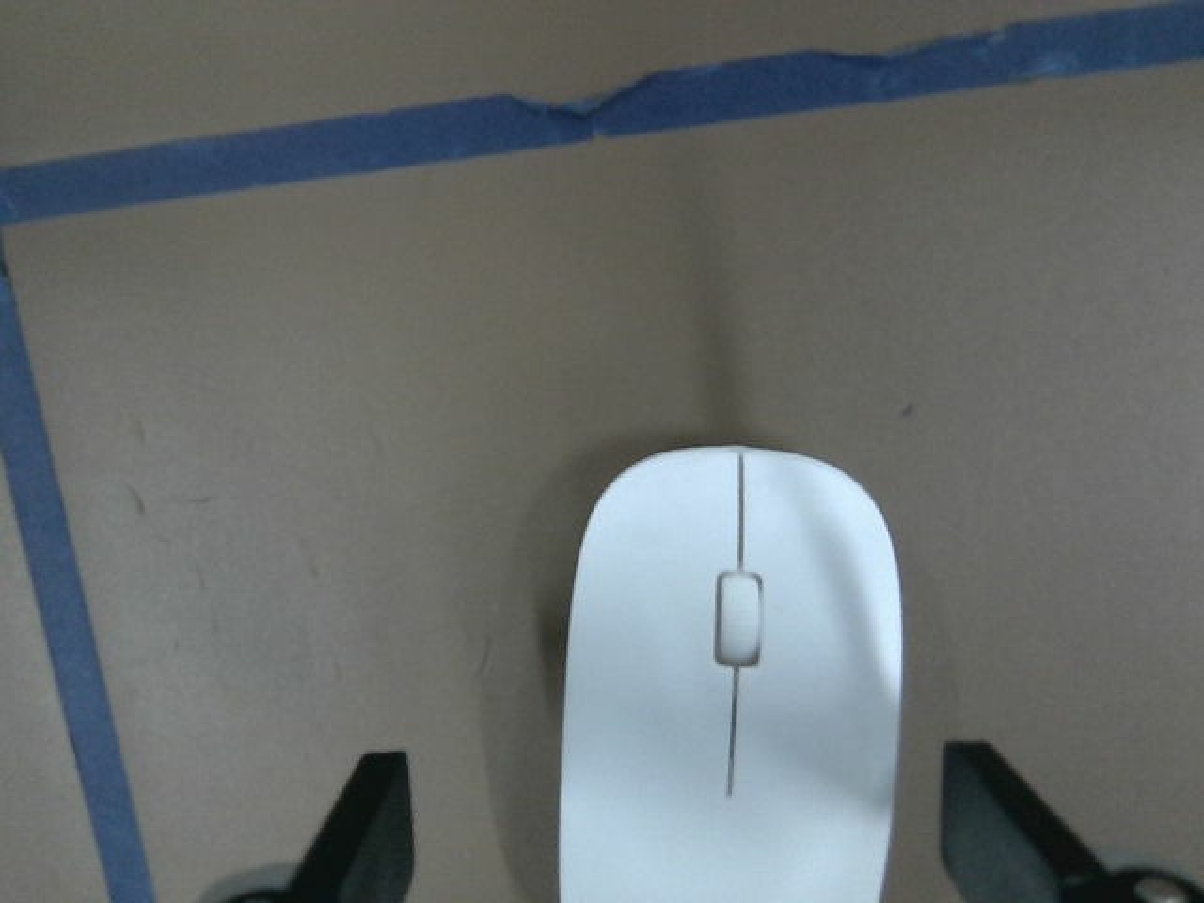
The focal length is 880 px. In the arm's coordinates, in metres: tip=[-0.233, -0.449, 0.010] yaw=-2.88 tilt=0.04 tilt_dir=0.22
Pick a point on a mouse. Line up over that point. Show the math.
Mouse: pixel (734, 698)
Where the gripper would land: (670, 766)
Gap right in the picture ~ 0.011 m
Gap up in the picture ~ 0.016 m
Picture right, in the arm's axes = (cos(yaw), sin(yaw)) = (cos(-2.88), sin(-2.88)) = (-0.966, -0.259)
Picture up, in the arm's axes = (-sin(yaw), cos(yaw)) = (0.259, -0.966)
Move = gap right * picture right + gap up * picture up = 0.011 * (-0.966, -0.259) + 0.016 * (0.259, -0.966) = (-0.006, -0.018) m
Target = tip + move = (-0.233, -0.449) + (-0.006, -0.018) = (-0.239, -0.467) m
Length of the move = sqrt((-0.006)**2 + (-0.018)**2) = 0.019 m
Lined up to begin with (within 0.02 m)? 0.019 < 0.02, so yes
